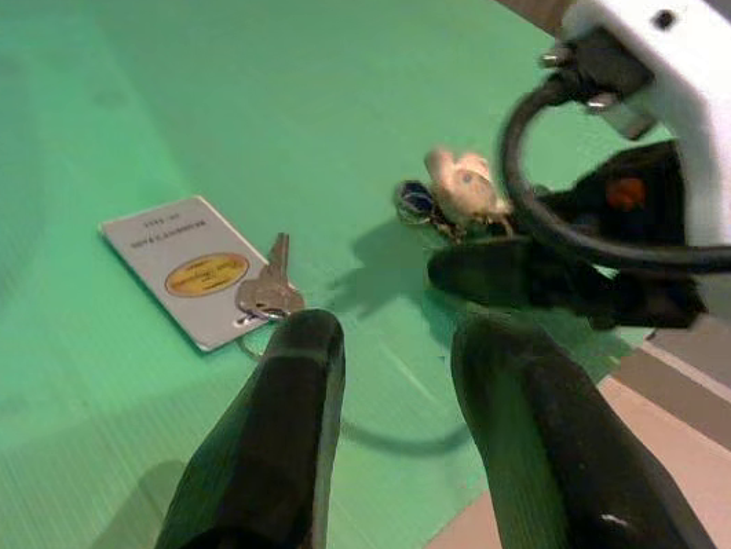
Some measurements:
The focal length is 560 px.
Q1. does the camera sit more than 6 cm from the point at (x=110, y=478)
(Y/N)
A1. Y

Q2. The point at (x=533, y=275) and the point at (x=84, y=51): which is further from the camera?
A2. point at (x=84, y=51)

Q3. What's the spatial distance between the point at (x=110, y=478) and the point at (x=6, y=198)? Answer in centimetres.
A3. 12.9

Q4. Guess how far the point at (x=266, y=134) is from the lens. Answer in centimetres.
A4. 28.8

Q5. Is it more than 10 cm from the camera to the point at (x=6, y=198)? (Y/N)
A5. Y

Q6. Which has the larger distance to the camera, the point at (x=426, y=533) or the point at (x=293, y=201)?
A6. point at (x=293, y=201)

